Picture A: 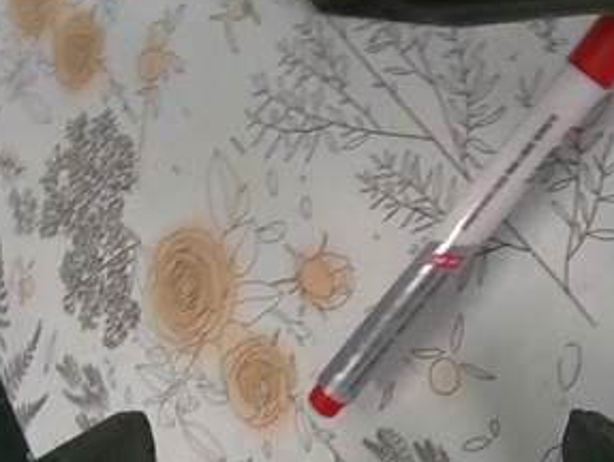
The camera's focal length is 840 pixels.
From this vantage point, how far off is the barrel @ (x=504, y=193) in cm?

18.3

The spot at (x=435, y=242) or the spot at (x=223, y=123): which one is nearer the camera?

spot at (x=435, y=242)

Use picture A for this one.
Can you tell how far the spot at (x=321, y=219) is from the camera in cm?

23.9

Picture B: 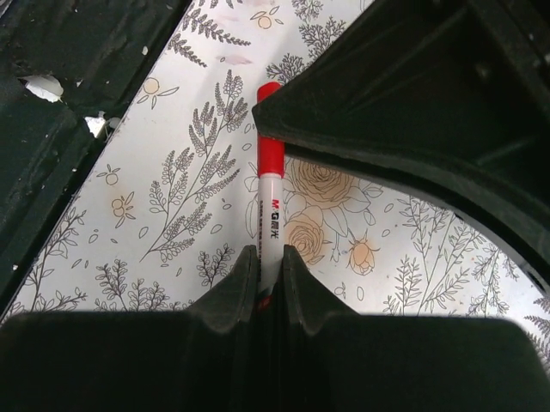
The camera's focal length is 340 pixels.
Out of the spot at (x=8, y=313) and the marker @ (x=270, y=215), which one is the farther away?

spot at (x=8, y=313)

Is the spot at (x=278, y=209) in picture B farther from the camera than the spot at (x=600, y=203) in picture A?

no

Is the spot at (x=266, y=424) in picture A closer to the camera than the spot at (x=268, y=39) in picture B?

no

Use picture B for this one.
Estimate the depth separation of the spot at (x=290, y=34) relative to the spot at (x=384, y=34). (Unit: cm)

7.8

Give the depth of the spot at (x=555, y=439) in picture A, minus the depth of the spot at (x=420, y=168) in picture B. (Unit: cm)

9.2

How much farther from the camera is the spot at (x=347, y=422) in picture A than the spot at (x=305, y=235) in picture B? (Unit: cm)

3.4

